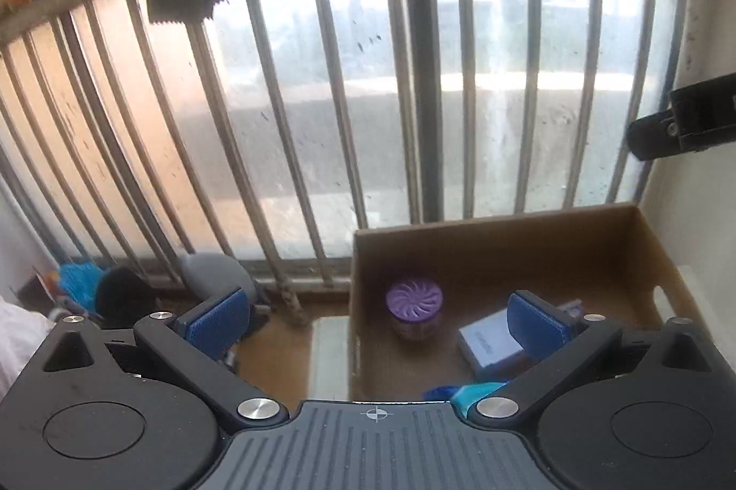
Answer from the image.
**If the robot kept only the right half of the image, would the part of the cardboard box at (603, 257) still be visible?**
Yes

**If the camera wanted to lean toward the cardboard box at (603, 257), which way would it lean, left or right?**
Right

